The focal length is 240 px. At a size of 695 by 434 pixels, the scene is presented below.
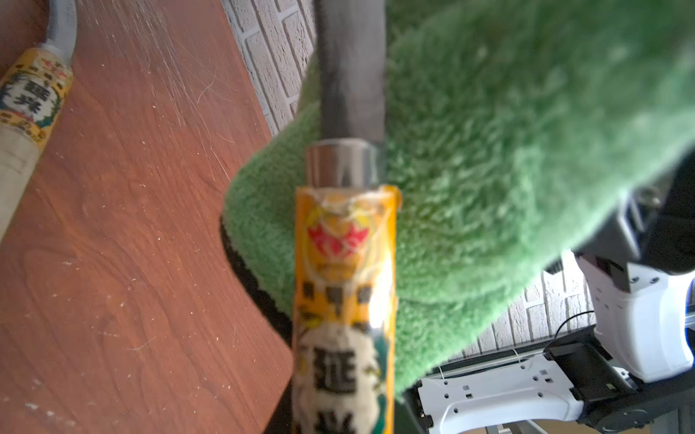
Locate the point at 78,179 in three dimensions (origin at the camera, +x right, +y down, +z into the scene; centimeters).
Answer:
(-16.7, -2.7, 15.5)

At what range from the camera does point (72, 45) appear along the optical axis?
171 millimetres

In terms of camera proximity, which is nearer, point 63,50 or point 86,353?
point 86,353

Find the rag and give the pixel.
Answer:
(507, 169)

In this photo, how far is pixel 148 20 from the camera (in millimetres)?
263

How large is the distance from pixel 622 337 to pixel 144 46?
565 millimetres

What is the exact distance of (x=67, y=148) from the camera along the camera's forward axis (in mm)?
153

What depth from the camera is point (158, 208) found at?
20.4 centimetres

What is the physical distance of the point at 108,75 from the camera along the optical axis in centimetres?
19.6

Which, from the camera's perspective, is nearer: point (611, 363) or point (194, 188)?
point (194, 188)

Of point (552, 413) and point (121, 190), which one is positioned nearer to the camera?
point (121, 190)

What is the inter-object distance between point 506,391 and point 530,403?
25mm

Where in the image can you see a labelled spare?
(29, 102)

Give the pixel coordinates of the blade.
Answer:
(350, 75)

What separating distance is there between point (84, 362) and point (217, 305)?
105 millimetres

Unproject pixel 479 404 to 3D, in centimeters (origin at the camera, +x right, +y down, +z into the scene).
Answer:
(18.1, 22.3, 32.0)

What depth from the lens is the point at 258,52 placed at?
0.529m

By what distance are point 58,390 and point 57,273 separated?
0.180 feet

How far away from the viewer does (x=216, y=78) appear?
1.199 feet

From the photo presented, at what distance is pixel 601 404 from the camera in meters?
0.286
